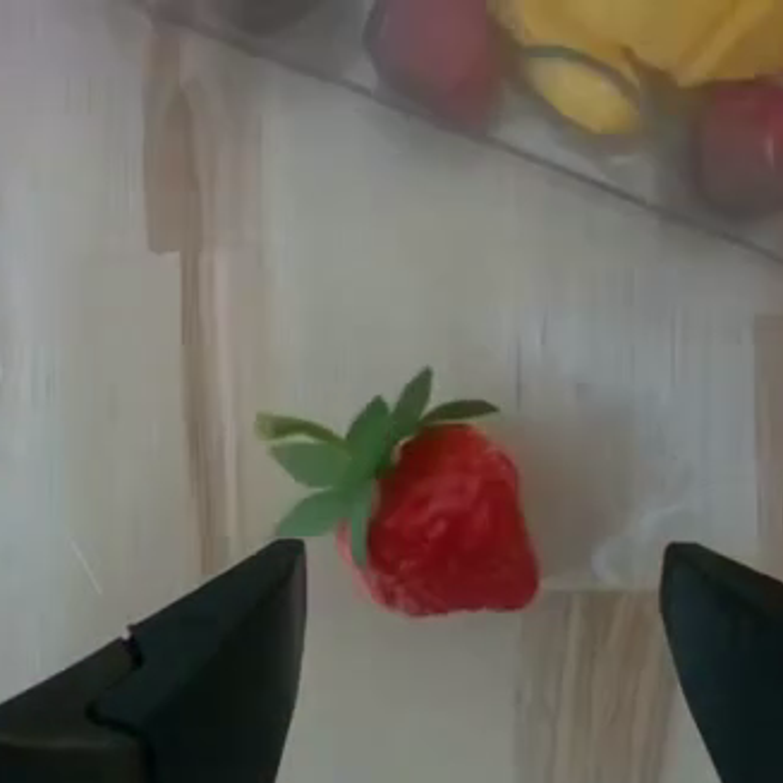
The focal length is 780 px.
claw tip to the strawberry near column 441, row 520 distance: 1.5 cm
